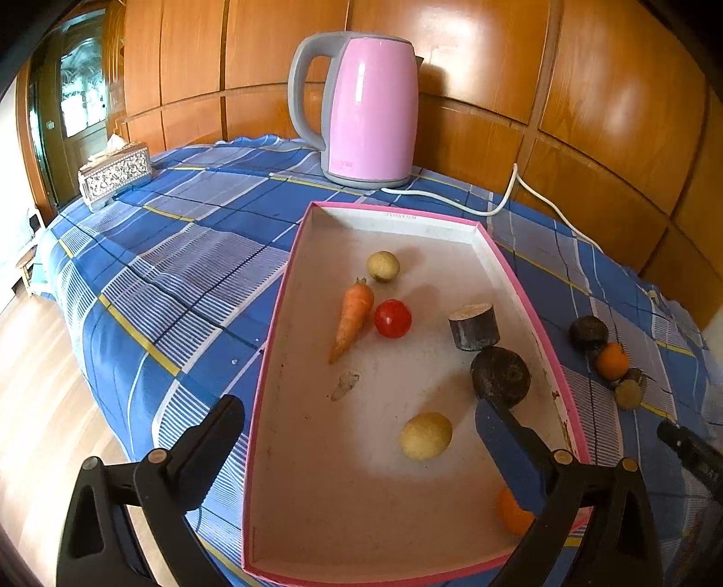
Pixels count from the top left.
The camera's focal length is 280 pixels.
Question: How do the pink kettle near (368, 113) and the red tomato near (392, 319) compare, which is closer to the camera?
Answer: That's the red tomato.

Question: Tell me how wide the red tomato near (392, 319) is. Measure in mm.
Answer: Somewhere near 25 mm.

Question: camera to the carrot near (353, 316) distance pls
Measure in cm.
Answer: 18.5 cm from the camera.

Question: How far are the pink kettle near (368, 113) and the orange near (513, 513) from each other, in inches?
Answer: They're about 16.7 in apart.

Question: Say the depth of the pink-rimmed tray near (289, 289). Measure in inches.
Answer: It's about 7.6 in away.

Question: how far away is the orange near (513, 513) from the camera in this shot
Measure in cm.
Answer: Estimated at 9.6 cm.

